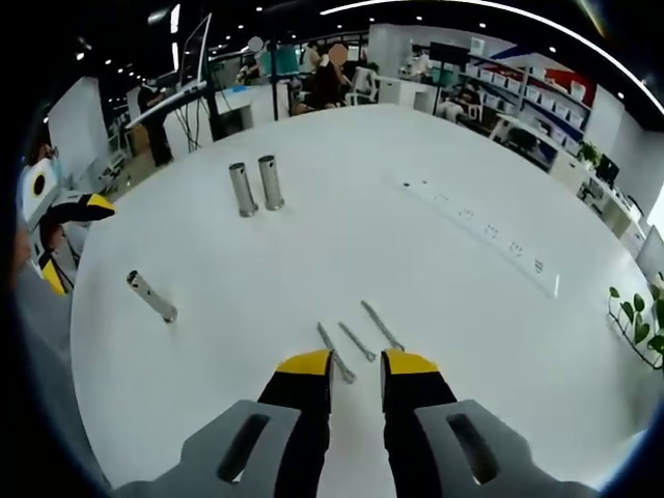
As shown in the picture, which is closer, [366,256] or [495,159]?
[366,256]

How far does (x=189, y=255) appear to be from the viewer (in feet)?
0.661

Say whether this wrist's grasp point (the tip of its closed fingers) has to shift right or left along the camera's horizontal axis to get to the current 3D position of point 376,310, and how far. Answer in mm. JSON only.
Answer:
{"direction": "right", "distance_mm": 20}

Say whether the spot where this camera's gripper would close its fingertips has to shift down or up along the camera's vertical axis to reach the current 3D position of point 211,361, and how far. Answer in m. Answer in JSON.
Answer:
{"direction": "down", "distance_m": 0.024}

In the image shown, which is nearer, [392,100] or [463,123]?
[392,100]

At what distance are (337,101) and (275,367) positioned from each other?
2.426m

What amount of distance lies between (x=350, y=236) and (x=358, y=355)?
12.2 cm

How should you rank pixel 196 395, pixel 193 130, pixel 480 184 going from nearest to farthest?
pixel 196 395 < pixel 480 184 < pixel 193 130

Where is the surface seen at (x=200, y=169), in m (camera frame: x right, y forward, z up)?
(-0.290, 0.342, 0.165)

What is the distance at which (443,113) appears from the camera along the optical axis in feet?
10.161

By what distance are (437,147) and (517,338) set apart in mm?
427

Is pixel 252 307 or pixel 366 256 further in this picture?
pixel 366 256

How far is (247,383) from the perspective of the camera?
127 mm

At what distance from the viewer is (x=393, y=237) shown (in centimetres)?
23.0

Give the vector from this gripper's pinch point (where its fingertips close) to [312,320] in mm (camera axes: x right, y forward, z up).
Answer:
(-31, 40, 9)

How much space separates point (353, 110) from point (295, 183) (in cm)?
51.9

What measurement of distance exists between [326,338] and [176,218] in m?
0.271

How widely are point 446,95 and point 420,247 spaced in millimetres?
4577

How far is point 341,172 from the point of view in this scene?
0.317 m

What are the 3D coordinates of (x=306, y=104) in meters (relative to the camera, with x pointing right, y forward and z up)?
(-0.421, 1.895, 1.560)

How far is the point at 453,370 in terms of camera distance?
137mm

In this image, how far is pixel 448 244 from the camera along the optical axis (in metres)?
0.225

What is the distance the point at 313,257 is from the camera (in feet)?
0.678

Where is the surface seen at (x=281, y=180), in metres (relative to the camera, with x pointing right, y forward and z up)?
(-0.096, 0.301, 0.107)

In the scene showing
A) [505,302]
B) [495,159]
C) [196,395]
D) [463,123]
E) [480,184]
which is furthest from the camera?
[463,123]

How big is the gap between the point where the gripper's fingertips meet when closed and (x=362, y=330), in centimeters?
3.7

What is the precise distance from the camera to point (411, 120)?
0.588m
